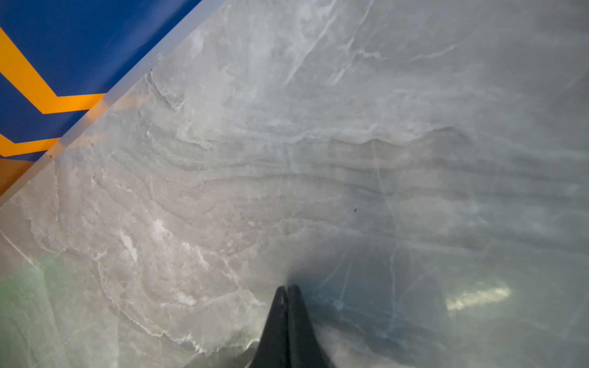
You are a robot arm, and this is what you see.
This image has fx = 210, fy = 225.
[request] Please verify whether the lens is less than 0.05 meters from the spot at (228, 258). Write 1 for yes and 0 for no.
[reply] 0
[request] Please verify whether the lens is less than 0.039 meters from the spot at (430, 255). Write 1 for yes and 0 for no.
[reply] 0
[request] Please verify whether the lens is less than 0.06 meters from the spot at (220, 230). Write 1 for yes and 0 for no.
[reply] 0
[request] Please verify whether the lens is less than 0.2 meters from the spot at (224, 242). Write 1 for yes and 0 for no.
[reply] 1
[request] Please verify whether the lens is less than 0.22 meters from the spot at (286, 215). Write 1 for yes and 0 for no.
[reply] 1
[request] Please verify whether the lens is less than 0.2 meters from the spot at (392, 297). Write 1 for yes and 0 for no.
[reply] 1
